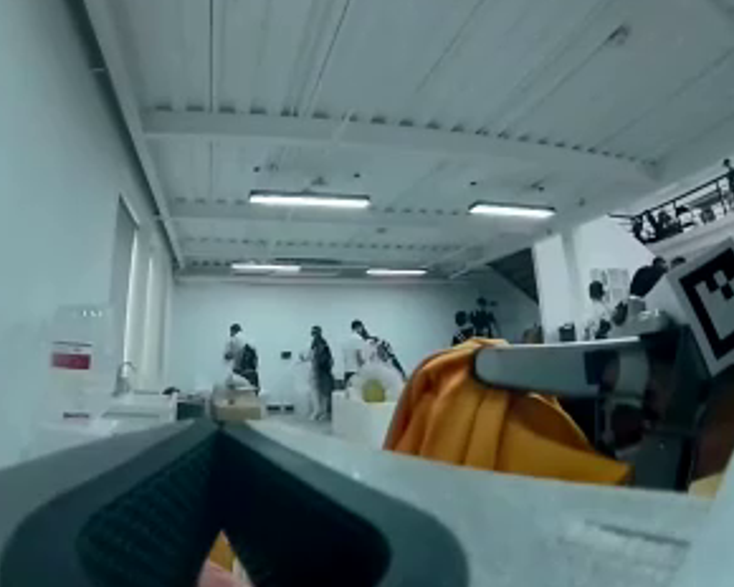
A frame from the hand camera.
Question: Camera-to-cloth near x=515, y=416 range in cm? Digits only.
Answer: 25

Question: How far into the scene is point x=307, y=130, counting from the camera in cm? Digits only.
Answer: 265

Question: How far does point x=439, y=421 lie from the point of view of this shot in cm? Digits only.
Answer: 26

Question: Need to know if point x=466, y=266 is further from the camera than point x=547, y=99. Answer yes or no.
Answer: Yes

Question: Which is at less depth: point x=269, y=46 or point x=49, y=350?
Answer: point x=49, y=350

